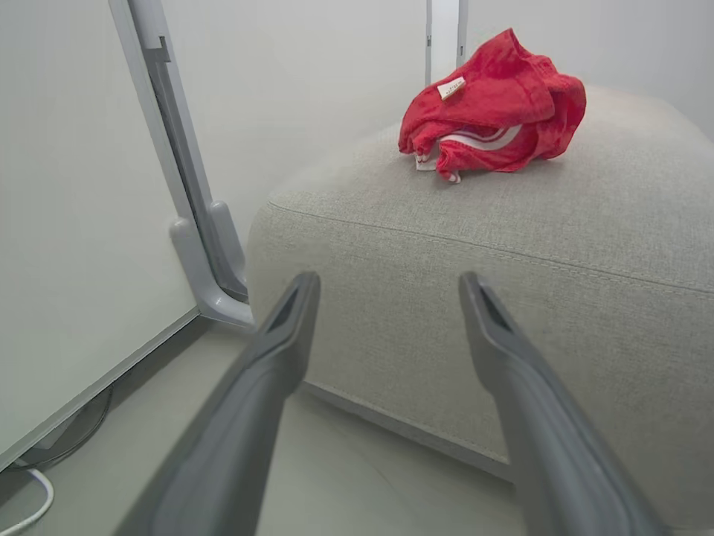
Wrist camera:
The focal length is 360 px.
Pushing the clothing at [504, 105] rightward: does that bring it nearer the image centre?
A. yes
B. no
B
Plotting raw top-origin pixel (x, y) centers on a standard y-up chart, which point sits nearer the chart's top, the clothing at [504, 105] or the seat at [593, 246]?
A. the seat
B. the clothing
A
Would the clothing at [504, 105] sit on the left once the photo is rotated through 180 degrees?
A. yes
B. no
A
